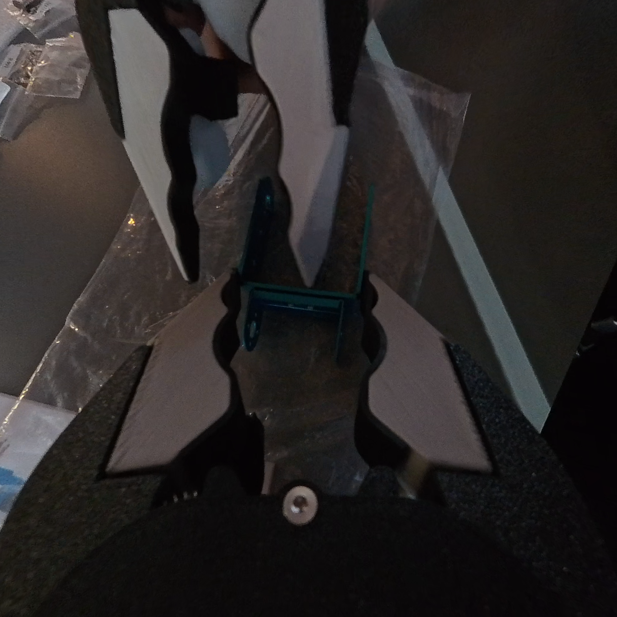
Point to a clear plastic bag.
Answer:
(407,191)

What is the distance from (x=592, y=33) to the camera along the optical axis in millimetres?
189

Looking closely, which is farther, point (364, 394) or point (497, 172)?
point (497, 172)

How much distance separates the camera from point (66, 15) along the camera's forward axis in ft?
0.81

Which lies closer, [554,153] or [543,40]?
[554,153]

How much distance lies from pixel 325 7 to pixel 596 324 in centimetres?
16.7

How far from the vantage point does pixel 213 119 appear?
14.1cm

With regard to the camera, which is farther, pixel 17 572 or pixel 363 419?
pixel 363 419

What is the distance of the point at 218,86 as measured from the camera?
0.13m

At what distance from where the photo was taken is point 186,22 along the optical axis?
4.98 inches

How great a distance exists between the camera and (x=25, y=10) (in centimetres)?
24.9

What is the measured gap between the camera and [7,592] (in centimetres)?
4.5

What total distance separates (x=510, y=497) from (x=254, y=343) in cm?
11.5

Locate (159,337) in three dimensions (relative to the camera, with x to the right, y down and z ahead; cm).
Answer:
(-4.5, 0.9, 9.4)

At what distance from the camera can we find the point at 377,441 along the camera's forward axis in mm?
73

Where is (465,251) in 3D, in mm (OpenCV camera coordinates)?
(80, -29, 160)

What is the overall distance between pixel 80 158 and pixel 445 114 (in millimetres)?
238

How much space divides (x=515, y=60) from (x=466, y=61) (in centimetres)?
2.8

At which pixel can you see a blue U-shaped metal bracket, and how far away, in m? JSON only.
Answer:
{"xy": [297, 293], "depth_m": 0.136}
